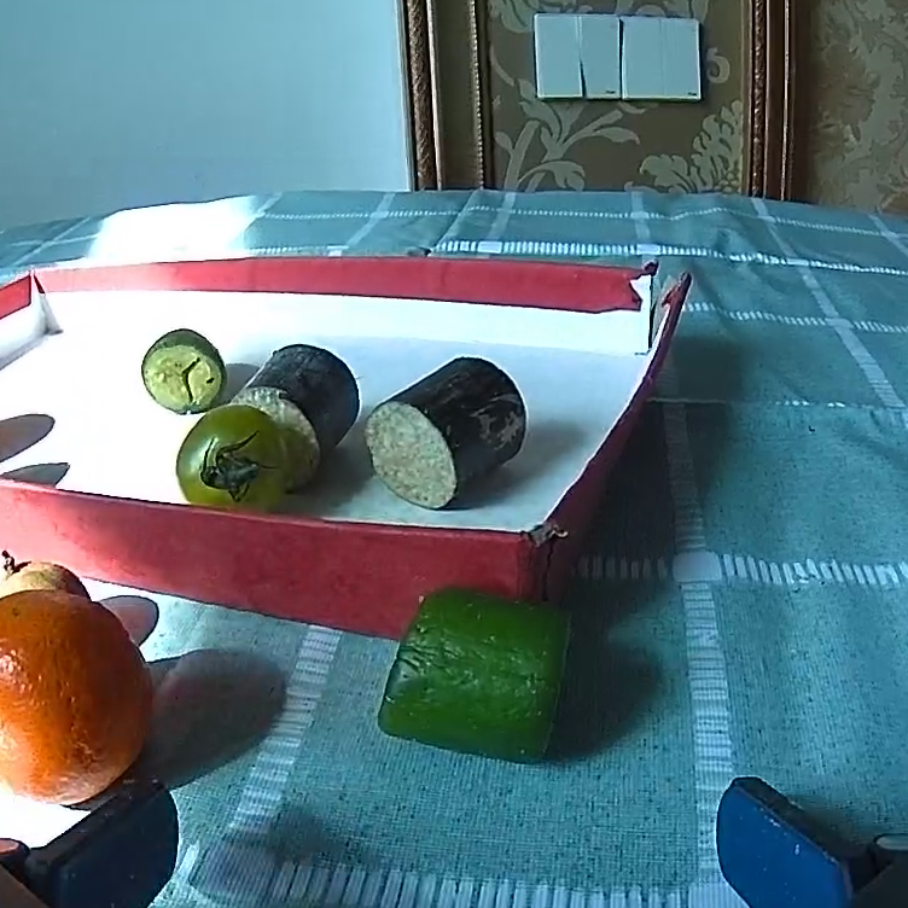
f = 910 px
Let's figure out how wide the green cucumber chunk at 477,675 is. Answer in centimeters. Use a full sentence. The green cucumber chunk at 477,675 is approximately 3.2 centimeters in width.
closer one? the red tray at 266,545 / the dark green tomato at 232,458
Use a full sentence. Between the red tray at 266,545 and the dark green tomato at 232,458, the lens is nearest to the red tray.
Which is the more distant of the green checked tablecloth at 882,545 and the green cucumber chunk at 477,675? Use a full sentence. Between the green checked tablecloth at 882,545 and the green cucumber chunk at 477,675, the object deeper in the scene is the green checked tablecloth.
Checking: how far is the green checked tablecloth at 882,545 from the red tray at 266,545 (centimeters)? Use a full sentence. The vector from the green checked tablecloth at 882,545 to the red tray at 266,545 has a length of 16.6 centimeters.
